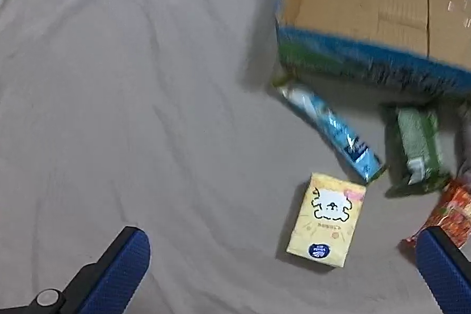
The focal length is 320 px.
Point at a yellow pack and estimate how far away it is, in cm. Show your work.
Pixel: (326, 224)
Edges: (313, 260), (339, 180)
Size in the image = sqrt((339 - 313)**2 + (260 - 180)**2) = 84 px
Actual size ~ 9.6 cm
Depth = focal length * actual size / size in the image = 320 * 9.6 / 84 = 36.6 cm
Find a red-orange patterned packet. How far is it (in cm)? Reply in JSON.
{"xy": [452, 211], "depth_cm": 35.3}
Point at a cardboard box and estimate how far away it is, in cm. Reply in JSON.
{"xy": [404, 8], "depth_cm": 42.9}
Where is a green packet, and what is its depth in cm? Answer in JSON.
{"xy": [417, 150], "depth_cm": 37.4}
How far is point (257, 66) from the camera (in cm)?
41.0
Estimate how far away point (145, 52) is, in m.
0.415
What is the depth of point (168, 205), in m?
0.366
